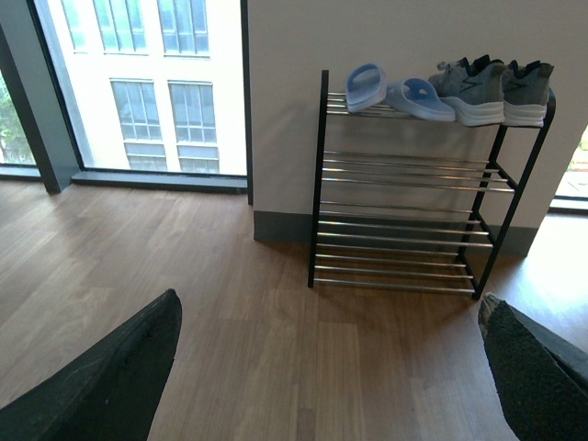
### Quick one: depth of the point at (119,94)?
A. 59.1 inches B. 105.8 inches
A.

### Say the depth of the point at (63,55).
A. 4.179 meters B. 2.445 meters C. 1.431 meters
C.

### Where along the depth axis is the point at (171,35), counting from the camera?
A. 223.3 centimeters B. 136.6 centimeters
B.

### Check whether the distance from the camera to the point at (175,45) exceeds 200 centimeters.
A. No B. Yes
A.

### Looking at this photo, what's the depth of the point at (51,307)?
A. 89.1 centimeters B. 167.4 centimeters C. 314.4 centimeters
A.

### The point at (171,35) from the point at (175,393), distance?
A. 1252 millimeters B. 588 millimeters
A.

